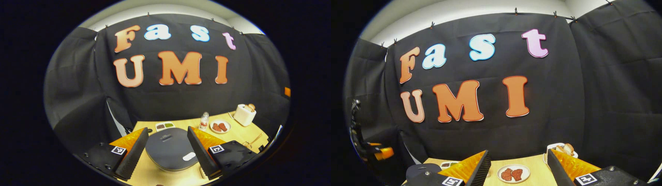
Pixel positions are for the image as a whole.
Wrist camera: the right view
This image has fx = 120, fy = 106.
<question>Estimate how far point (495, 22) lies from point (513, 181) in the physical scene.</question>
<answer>about 1238 millimetres</answer>
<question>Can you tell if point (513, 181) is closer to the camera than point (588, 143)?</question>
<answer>yes</answer>
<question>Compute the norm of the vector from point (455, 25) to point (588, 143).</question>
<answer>about 1572 millimetres</answer>
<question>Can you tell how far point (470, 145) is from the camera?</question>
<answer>about 818 millimetres</answer>
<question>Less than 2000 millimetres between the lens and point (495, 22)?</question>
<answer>yes</answer>
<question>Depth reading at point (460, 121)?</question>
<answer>about 816 millimetres</answer>
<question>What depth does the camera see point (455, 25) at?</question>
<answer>about 814 millimetres</answer>
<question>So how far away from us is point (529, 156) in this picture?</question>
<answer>about 798 millimetres</answer>
